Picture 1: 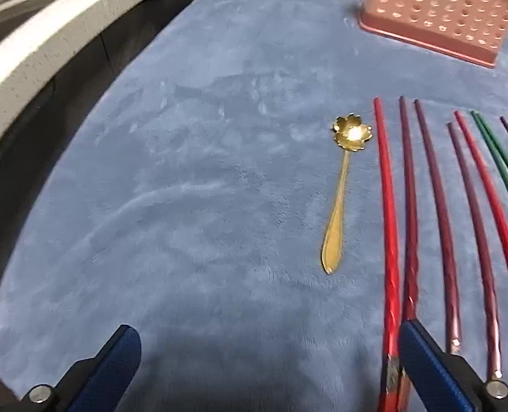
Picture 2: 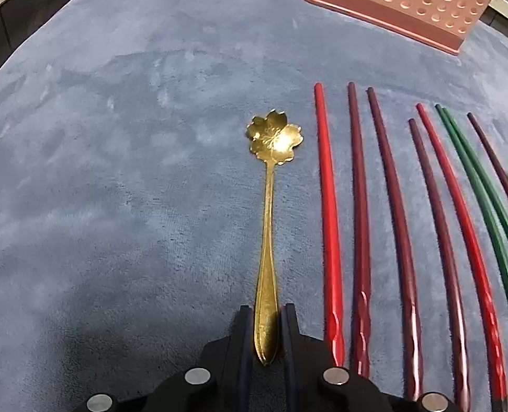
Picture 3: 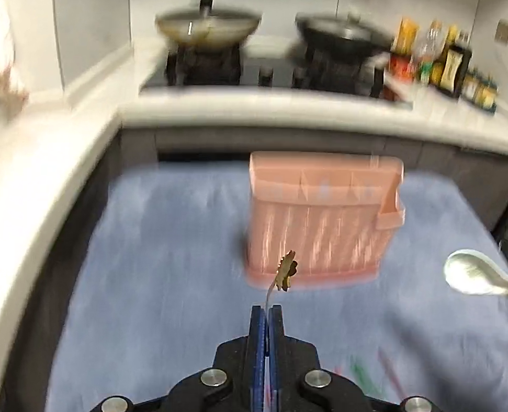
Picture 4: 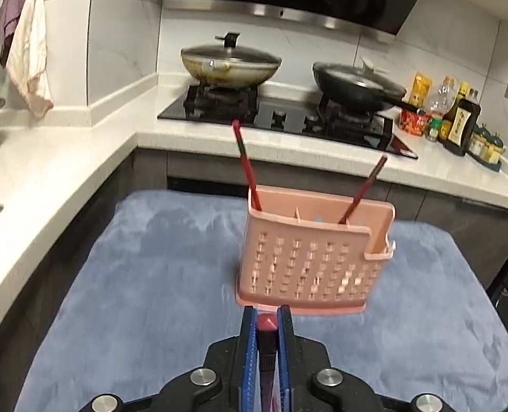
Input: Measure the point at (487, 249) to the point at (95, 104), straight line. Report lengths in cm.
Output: 132.8
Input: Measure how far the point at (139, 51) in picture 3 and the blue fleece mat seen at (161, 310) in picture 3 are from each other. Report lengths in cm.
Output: 111.5
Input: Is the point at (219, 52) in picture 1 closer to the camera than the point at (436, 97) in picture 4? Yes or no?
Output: Yes
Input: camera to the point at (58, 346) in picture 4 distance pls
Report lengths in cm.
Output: 30.8
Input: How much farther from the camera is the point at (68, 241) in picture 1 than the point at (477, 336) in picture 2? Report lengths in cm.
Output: 6.2
